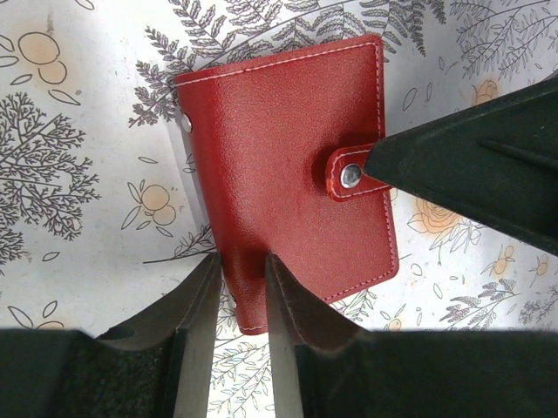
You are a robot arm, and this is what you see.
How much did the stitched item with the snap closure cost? Can't tell from the photo.
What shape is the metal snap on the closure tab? The metal snap is round.
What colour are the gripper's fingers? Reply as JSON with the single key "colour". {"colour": "black"}
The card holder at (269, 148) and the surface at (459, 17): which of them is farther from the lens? The surface at (459, 17).
